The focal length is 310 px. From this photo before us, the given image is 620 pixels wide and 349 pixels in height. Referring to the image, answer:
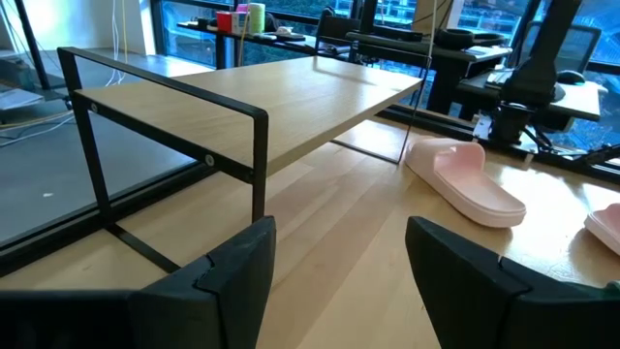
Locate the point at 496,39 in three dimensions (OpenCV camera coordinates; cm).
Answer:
(59.6, -44.8, 100.7)

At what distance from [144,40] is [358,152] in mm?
4619

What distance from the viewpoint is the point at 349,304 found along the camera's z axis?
0.907 ft

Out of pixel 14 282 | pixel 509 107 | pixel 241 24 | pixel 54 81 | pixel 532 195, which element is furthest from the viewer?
pixel 54 81

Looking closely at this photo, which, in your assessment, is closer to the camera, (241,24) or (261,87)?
(261,87)

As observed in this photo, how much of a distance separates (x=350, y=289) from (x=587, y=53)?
1722 millimetres

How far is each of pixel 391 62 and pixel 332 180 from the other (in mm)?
726

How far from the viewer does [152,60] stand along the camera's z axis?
412.4 cm

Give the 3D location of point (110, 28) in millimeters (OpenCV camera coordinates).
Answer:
(-2517, -1853, 3863)

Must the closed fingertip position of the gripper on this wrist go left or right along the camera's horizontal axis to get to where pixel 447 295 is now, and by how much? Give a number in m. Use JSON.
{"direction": "right", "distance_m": 0.024}

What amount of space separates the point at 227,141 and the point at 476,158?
432 mm

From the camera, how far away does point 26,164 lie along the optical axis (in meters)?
1.894

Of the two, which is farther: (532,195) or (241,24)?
(241,24)

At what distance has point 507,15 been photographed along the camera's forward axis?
42.91 inches

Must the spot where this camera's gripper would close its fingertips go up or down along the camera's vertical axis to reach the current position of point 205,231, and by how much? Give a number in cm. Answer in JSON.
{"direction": "down", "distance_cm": 3.9}

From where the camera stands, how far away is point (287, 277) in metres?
0.295

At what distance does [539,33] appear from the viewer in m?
0.561

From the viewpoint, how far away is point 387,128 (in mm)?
690

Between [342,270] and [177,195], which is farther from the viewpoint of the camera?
[177,195]

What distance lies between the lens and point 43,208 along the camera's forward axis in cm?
157.4

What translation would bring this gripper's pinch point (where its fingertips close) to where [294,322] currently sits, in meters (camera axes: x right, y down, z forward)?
(-0.025, 0.099, 0.146)

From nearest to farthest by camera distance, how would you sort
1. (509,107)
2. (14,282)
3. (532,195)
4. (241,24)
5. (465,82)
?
(14,282), (532,195), (509,107), (465,82), (241,24)

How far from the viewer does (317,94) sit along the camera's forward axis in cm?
33.2

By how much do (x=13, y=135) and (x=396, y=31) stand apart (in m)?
2.650

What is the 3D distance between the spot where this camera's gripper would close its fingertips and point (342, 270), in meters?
0.215

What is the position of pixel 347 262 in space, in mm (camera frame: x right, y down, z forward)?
(35, 87, 322)

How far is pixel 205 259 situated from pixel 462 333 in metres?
0.063
